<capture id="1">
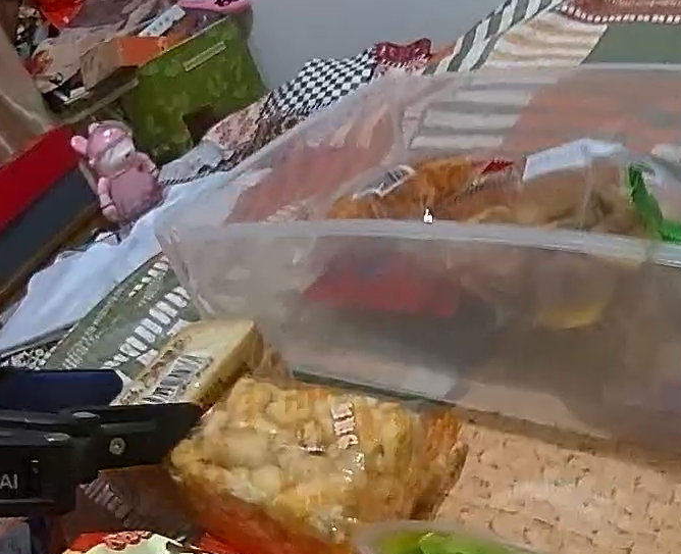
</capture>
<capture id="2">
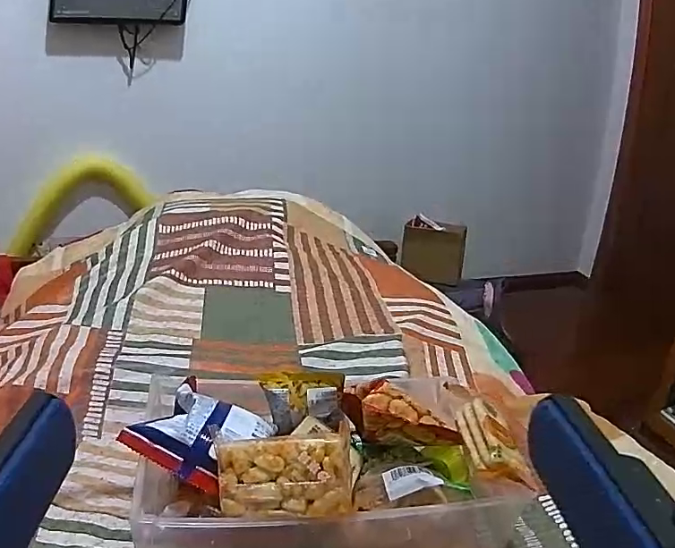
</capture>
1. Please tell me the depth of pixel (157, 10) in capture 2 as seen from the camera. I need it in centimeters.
135.9 cm
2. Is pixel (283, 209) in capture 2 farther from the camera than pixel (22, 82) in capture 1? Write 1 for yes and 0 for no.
0
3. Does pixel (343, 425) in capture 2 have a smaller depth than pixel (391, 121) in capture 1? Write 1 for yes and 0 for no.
0
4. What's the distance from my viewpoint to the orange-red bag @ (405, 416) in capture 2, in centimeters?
37.2 cm
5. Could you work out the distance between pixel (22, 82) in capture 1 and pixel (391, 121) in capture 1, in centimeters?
174.1 cm
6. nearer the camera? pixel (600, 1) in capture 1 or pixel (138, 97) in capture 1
Pixel (600, 1) in capture 1
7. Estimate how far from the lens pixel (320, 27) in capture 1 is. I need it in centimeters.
179.2 cm
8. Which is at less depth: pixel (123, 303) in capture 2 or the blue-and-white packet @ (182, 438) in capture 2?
The blue-and-white packet @ (182, 438) in capture 2
